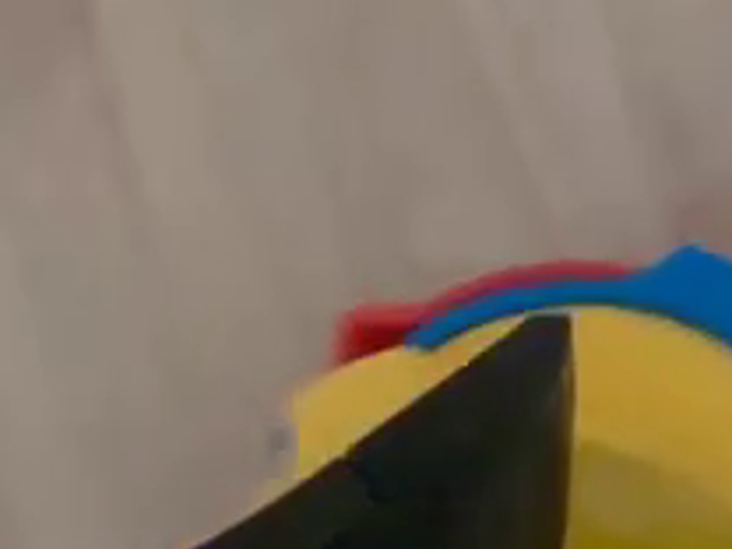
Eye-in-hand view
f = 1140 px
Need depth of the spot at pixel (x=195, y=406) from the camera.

22.8 cm, roughly.

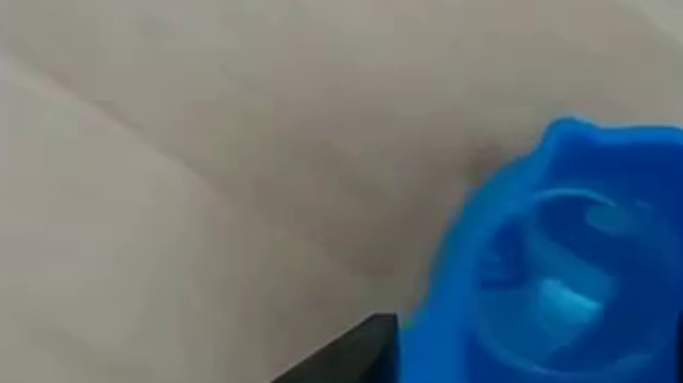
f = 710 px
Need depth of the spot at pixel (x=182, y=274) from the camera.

17.2 cm, roughly.

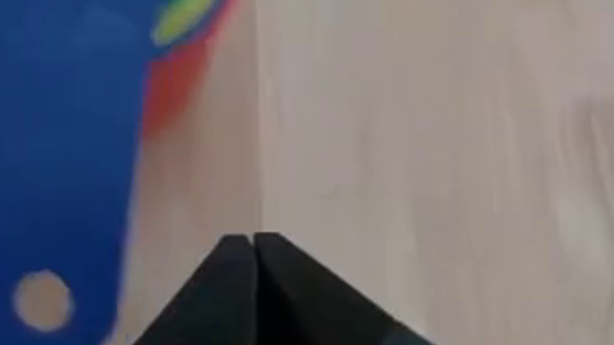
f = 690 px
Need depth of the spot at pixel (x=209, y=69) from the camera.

22.0 cm, roughly.

